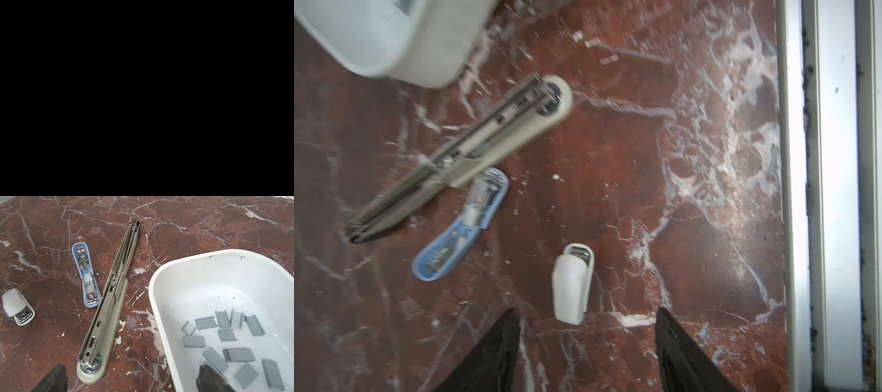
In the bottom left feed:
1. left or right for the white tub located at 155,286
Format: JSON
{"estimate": "right"}
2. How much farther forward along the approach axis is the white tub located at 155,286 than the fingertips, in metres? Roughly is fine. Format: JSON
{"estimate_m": 0.12}
